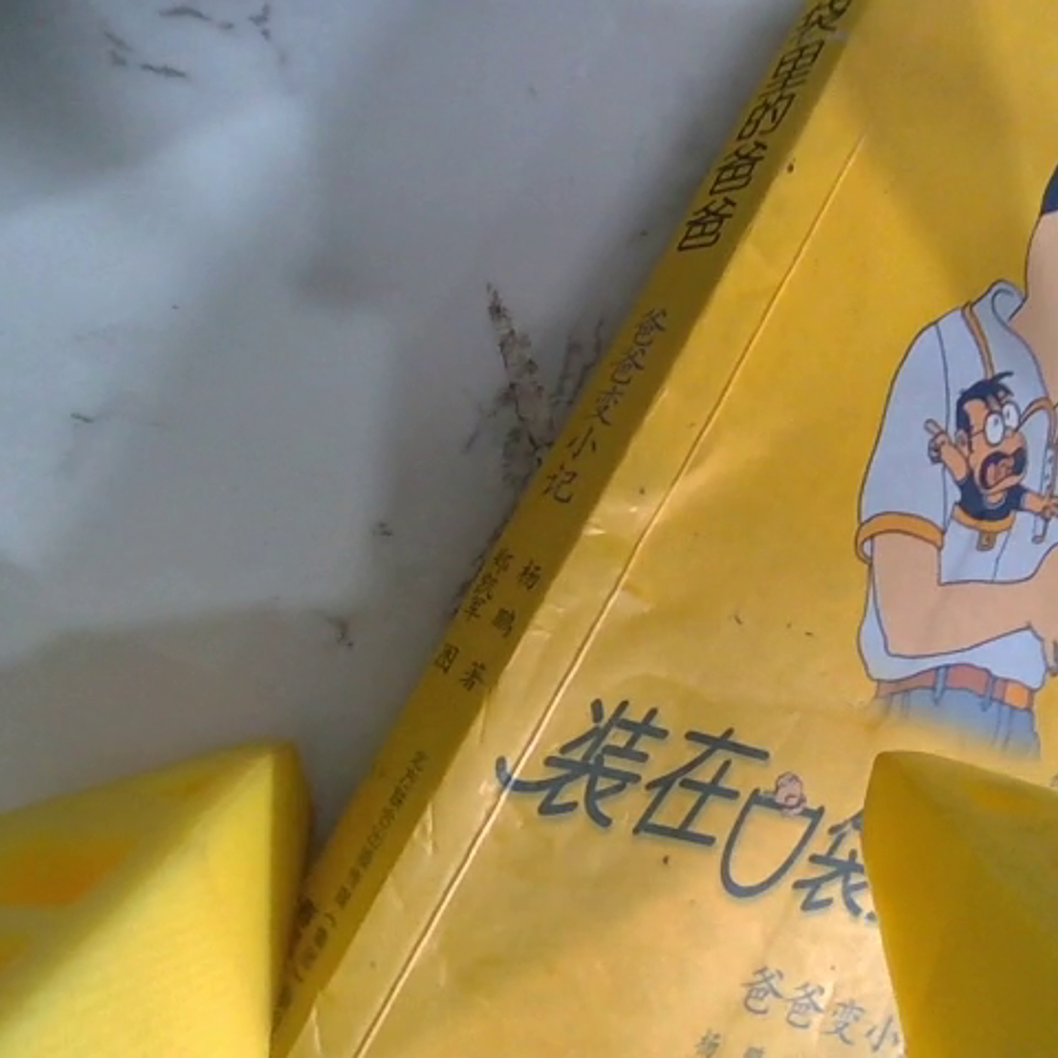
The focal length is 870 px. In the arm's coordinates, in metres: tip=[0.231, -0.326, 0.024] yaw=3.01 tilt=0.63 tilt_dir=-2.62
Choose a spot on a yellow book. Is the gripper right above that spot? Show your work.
Yellow book: at (913, 472)
Spot straight below the gripper: (583, 791)
Error right in the image ≈ 0.049 m
Error up in the image ≈ 0.034 m
Image right, in the arm's axes = (cos(yaw), sin(yaw)) = (cos(3.01), sin(3.01)) = (-0.991, 0.131)
Image up, in the arm's axes = (-sin(yaw), cos(yaw)) = (-0.131, -0.991)
Move = error right * image right + error up * image up = 0.049 * (-0.991, 0.131) + 0.034 * (-0.131, -0.991) = (-0.053, -0.027) m
Goal = tip + move = (0.231, -0.326) + (-0.053, -0.027) = (0.178, -0.353) m
Distance to move = sqrt((-0.053)^2 + (-0.027)^2) = 0.059 m
Lined up (within 0.02 m)? 0.059 >= 0.02, so no
